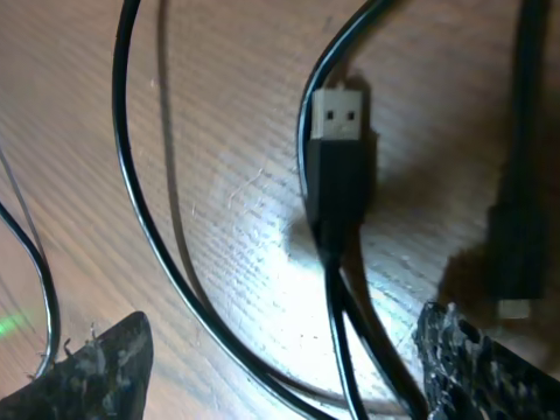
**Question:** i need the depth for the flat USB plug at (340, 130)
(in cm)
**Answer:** 10 cm

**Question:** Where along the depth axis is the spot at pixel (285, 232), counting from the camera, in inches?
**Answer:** 5 in

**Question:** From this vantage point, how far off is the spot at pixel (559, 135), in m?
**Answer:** 0.08 m

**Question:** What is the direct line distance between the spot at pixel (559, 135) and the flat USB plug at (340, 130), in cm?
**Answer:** 5 cm

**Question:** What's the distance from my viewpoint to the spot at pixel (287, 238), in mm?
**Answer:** 121 mm

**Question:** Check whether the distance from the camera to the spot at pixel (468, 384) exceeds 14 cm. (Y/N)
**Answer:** N

